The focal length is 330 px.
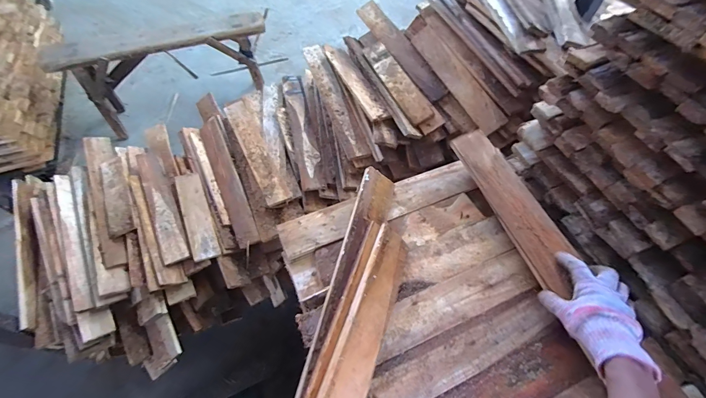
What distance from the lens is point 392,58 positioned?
1.10m

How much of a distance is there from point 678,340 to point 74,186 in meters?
1.54

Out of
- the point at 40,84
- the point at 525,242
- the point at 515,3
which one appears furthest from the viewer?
the point at 40,84

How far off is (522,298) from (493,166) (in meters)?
0.25

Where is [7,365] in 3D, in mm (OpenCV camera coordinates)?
(-1446, 694, 1395)

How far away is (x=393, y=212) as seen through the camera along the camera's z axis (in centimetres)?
64.2

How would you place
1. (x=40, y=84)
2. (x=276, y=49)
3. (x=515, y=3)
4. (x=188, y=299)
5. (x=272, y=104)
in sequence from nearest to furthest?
1. (x=515, y=3)
2. (x=188, y=299)
3. (x=272, y=104)
4. (x=40, y=84)
5. (x=276, y=49)

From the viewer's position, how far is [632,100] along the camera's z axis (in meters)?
0.50

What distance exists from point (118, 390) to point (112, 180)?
34.77 inches

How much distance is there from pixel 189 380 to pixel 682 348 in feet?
5.02

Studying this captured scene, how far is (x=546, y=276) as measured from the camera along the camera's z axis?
531mm

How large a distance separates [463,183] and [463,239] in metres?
0.13

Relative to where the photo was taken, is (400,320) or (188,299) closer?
(400,320)

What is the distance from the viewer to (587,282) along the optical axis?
1.537 ft

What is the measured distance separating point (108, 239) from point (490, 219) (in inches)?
41.41

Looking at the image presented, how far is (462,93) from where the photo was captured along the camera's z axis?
0.99 meters

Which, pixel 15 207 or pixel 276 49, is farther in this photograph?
pixel 276 49

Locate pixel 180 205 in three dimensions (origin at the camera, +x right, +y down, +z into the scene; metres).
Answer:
(-0.531, 0.021, 1.026)

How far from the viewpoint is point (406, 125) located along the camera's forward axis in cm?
97.1

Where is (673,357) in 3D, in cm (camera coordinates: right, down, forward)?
(52.1, 25.6, 54.1)

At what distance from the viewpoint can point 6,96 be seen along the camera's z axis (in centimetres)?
148.8

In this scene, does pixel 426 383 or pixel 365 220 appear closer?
pixel 426 383

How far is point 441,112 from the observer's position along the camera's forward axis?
1012mm
